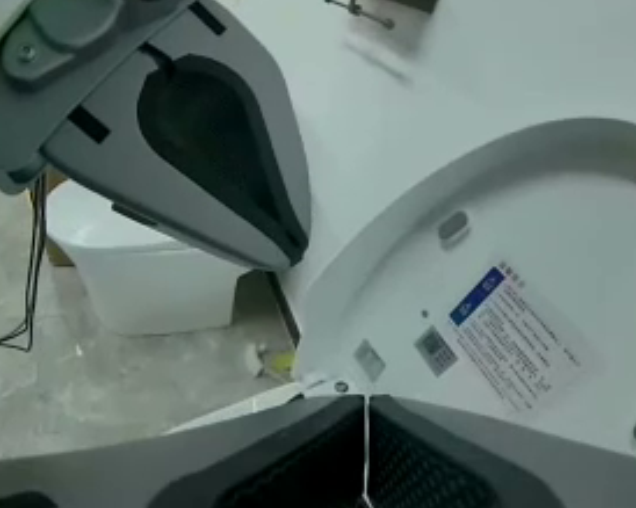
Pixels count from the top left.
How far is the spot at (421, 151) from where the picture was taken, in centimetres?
57.5 cm
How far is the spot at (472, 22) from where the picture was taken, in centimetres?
43.7 cm
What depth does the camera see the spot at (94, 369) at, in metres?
0.997 m
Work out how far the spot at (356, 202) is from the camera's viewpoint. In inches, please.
30.9 in
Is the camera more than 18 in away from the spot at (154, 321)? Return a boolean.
true
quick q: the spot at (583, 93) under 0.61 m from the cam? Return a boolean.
true
